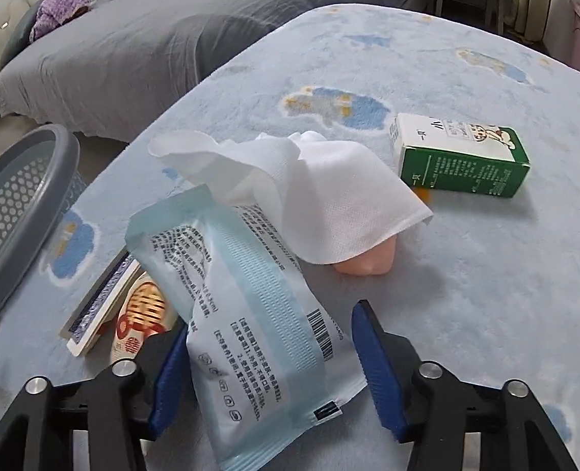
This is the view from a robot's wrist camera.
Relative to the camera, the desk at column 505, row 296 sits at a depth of 12.7 centimetres.
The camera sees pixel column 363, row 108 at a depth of 21.7 centimetres.
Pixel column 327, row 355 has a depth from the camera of 10.7 centimetres.
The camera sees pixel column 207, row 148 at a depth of 10.8 centimetres.
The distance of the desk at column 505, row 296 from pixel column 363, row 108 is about 16.2 centimetres.
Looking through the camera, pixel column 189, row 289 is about 10.3 centimetres away.
